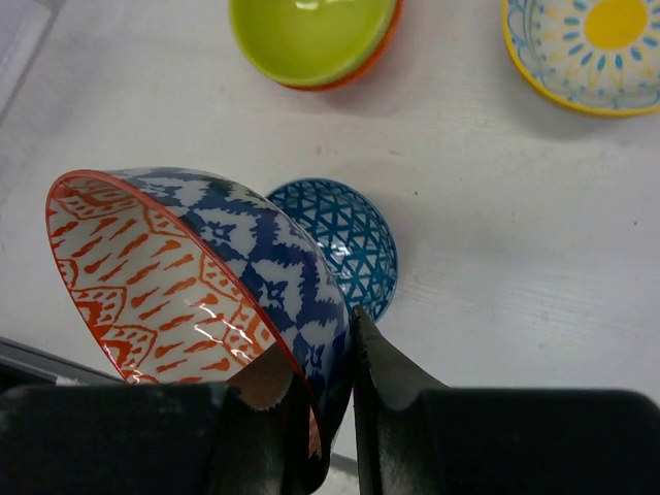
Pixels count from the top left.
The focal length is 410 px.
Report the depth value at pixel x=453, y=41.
About 11.1 inches.
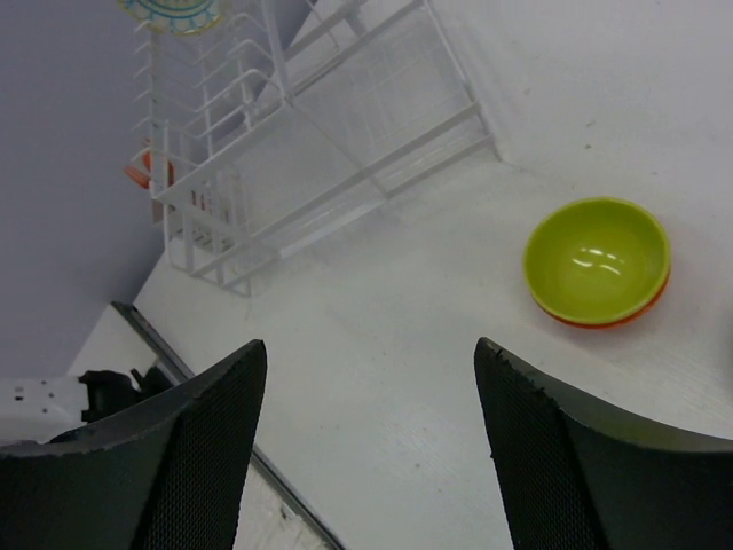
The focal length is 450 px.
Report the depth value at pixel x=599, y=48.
About 19.5 inches.
